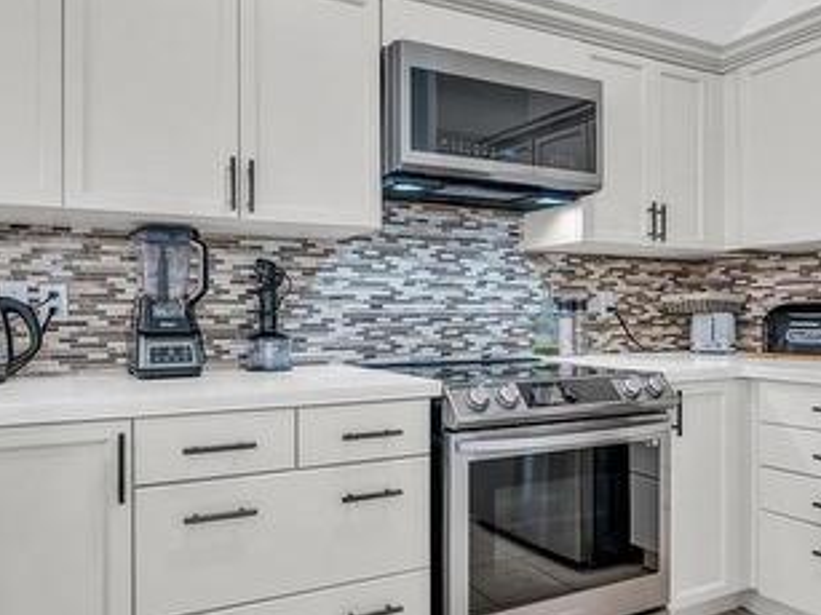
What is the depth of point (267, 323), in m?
2.215
